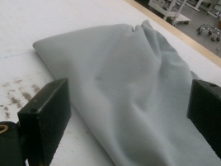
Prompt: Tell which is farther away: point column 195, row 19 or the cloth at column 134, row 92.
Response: Point column 195, row 19 lies farther out.

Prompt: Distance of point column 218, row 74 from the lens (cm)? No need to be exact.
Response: Point column 218, row 74 sits about 33 cm away.

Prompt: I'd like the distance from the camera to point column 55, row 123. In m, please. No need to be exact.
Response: That's 0.08 m.

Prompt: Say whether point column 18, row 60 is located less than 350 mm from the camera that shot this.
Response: yes

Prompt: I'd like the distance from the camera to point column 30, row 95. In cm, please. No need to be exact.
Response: It's about 16 cm away.

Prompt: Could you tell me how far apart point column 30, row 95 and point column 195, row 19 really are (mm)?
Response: Around 4135 mm, point to point.

